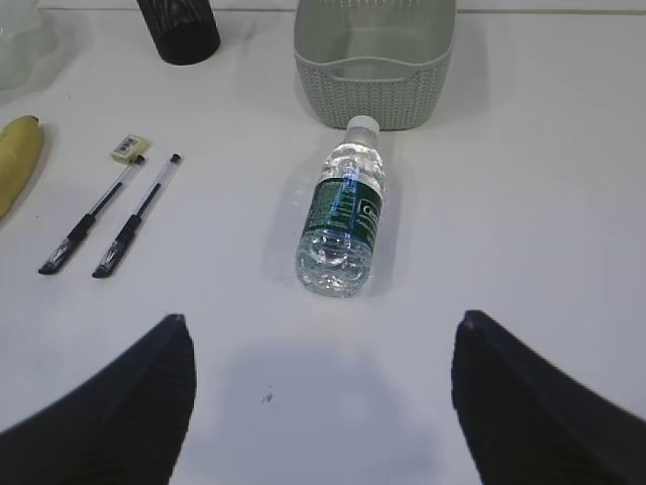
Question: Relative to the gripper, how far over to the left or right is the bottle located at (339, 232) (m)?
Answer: 0.019m to the right

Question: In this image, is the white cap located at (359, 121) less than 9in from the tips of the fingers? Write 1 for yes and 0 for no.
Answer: 0

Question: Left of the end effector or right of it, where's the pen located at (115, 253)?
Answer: left

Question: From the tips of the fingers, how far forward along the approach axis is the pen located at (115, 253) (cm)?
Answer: 30.4cm

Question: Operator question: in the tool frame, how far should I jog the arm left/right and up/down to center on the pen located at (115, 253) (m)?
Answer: 0.180m to the left, 0.137m down

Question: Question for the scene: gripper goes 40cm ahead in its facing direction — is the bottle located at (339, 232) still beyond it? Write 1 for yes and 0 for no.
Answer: 0

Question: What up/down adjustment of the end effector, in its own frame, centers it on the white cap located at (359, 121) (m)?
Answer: 0.033m down

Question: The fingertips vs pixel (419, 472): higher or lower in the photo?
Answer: higher

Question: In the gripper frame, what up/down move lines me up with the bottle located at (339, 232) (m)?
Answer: 0.091m down

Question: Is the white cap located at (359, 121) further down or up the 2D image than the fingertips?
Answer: up

